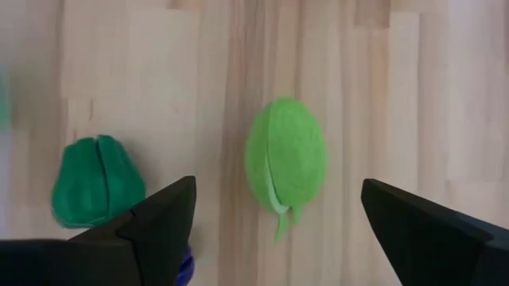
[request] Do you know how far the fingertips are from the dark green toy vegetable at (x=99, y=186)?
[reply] 0.097 m
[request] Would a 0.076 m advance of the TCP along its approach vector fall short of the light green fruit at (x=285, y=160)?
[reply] no
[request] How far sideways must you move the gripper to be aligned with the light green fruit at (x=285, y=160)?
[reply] 0.007 m right
